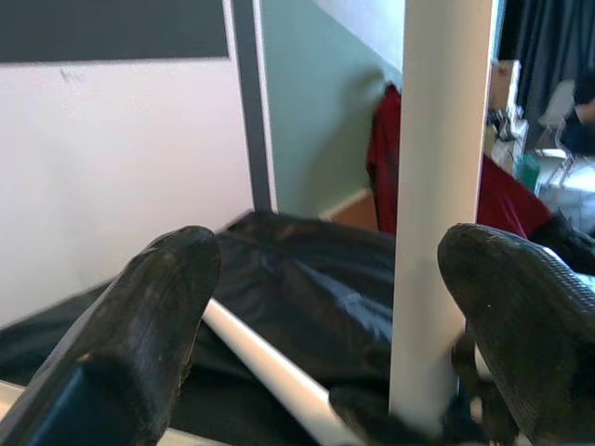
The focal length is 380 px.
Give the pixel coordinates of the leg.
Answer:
(436,204)

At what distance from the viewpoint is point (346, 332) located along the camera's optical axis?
49.7 cm

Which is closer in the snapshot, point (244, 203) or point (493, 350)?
point (493, 350)

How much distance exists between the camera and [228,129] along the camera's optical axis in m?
0.808

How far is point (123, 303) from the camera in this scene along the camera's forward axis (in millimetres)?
63

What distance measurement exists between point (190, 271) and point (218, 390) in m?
0.387

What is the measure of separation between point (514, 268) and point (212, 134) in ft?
2.508

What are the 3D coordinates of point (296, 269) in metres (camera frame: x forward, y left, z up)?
(0.684, 0.008, -0.086)

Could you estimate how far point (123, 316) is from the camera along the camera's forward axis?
6.1cm

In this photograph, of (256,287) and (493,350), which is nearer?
(493,350)

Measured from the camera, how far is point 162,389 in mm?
66

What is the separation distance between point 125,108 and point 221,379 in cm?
45.9

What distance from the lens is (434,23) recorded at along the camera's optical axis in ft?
0.509

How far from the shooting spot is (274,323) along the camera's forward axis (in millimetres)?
535

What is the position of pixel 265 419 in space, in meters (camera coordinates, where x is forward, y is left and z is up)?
(0.378, 0.035, -0.198)

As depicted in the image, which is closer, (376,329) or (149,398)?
(149,398)

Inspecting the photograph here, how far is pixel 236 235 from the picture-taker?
85.8 centimetres

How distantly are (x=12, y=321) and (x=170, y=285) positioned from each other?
0.589 m
